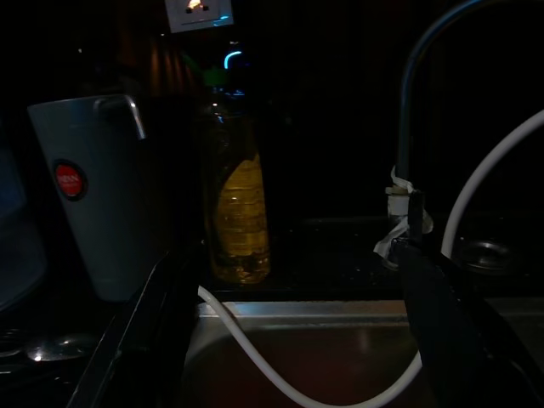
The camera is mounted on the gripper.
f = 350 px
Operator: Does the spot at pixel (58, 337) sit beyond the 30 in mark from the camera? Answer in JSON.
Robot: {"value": false}
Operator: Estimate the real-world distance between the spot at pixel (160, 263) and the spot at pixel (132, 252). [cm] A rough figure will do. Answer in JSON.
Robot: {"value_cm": 34}
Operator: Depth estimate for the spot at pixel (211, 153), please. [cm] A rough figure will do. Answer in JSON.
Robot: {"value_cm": 41}
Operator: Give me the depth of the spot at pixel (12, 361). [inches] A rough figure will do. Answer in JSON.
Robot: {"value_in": 13}
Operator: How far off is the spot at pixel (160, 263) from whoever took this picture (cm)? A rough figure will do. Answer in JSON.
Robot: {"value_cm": 9}
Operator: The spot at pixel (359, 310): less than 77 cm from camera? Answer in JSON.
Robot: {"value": true}
